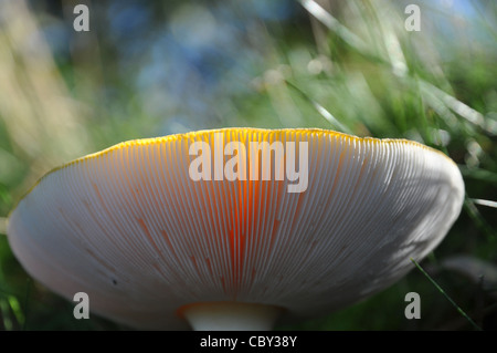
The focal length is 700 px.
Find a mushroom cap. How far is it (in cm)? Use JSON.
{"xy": [233, 225], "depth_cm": 17.1}
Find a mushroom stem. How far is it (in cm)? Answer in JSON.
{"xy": [231, 317], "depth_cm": 20.1}
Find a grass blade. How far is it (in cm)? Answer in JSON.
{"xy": [446, 296], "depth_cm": 17.8}
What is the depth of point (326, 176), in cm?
16.2
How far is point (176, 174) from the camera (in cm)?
16.1
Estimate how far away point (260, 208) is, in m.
0.17
